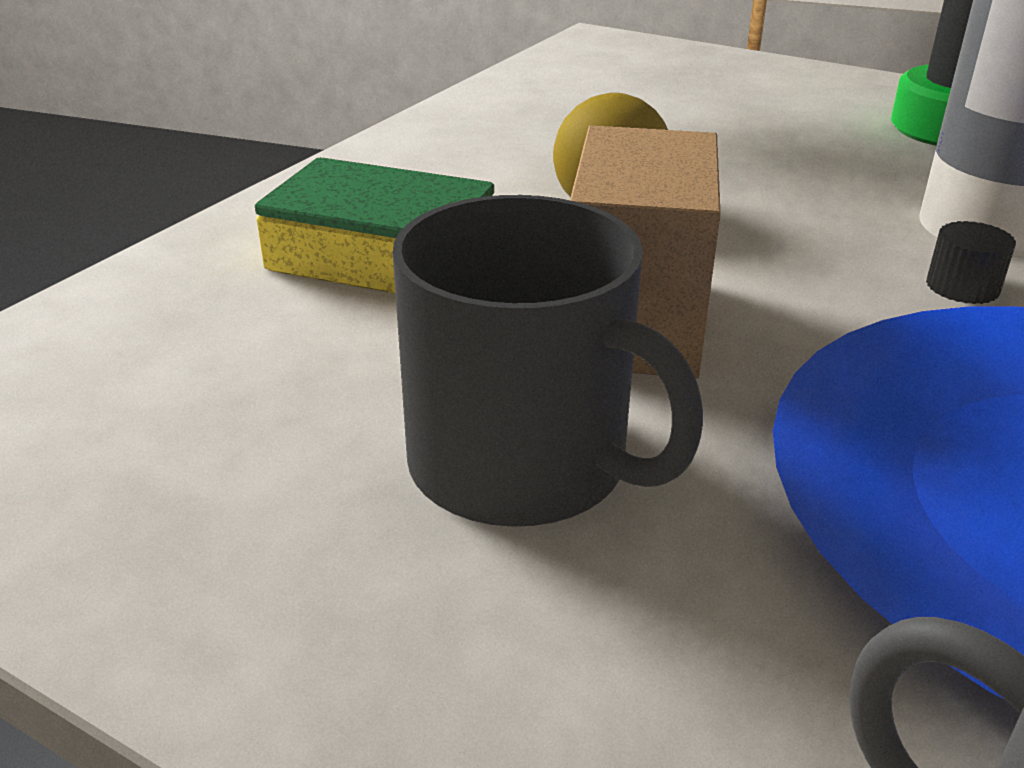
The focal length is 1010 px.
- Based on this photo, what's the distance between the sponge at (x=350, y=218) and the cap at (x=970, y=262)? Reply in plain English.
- I get 29.9 cm.
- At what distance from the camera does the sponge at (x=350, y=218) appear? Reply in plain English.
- I'd say 48.7 cm.
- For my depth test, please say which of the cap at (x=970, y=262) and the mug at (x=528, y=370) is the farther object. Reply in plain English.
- The more distant is the cap.
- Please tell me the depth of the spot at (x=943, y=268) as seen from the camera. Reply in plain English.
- I'd say 49.7 cm.
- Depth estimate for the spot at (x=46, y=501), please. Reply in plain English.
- Its depth is about 37.2 cm.
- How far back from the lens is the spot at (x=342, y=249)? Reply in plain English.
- 49.6 cm, roughly.
